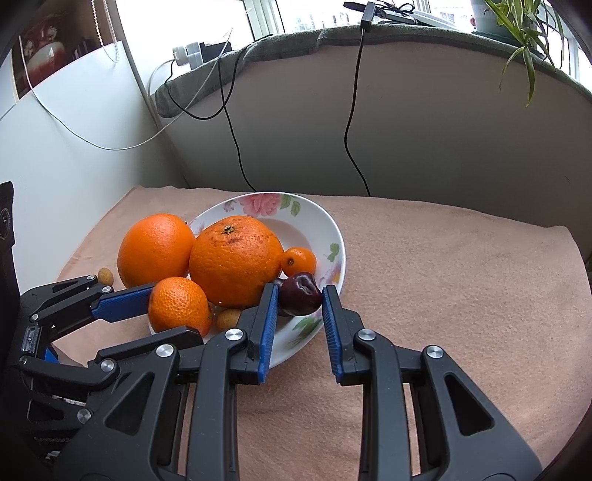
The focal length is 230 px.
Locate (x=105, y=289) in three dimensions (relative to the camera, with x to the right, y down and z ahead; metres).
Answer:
(-0.120, 0.035, 0.102)

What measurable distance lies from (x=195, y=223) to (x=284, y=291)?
0.513ft

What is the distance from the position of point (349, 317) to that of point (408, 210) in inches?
6.35

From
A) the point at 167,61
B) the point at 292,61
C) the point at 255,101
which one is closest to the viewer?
the point at 292,61

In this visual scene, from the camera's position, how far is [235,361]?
0.221 feet

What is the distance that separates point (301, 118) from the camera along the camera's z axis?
0.332m

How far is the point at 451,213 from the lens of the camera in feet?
0.639

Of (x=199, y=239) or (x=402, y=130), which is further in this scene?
(x=402, y=130)

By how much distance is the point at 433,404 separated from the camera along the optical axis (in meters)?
0.044

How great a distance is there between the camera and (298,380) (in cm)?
13.0

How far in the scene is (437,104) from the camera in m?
0.233

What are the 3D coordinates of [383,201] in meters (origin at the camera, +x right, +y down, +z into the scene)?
(0.092, -0.034, 0.229)

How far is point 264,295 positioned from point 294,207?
0.119m

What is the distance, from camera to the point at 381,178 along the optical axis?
1.168ft

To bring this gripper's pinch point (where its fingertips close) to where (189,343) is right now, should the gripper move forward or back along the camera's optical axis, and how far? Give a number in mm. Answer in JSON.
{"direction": "back", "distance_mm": 41}

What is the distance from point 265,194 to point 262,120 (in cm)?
20.3

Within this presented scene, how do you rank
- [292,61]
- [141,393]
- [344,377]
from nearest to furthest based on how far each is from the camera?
[141,393]
[344,377]
[292,61]

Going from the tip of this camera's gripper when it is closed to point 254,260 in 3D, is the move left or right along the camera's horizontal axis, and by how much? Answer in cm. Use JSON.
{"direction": "left", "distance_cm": 2.9}

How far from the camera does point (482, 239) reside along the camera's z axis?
16.4 centimetres

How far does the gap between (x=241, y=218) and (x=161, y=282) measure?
8.3 centimetres

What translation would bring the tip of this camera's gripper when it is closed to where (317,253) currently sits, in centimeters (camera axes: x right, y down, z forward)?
(1.4, -2.1, 4.8)

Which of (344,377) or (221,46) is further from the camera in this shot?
(221,46)

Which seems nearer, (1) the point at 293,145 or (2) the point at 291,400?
(2) the point at 291,400

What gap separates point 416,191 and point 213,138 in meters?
0.413

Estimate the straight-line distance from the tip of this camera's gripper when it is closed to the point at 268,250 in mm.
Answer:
42

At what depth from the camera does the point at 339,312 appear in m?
0.094

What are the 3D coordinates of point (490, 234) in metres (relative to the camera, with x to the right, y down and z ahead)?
(0.190, 0.001, 0.165)
